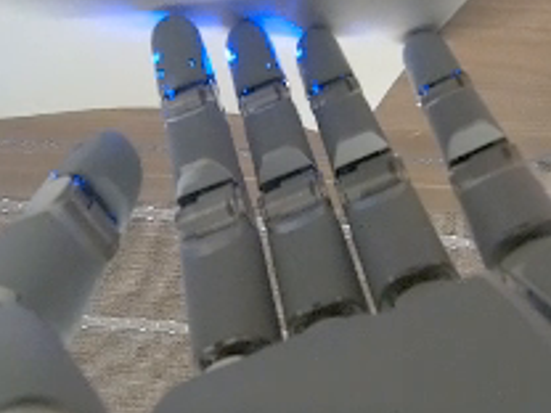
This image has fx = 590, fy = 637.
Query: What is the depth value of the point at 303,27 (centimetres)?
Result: 16.0 centimetres from the camera.
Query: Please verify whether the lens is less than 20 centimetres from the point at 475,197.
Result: yep
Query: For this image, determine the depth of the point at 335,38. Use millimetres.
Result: 165 millimetres.
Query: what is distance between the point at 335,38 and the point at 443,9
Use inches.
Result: 1.2 inches
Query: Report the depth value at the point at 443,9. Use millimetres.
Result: Approximately 149 millimetres.
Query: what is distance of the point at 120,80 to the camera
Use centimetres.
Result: Estimated at 21.8 centimetres.
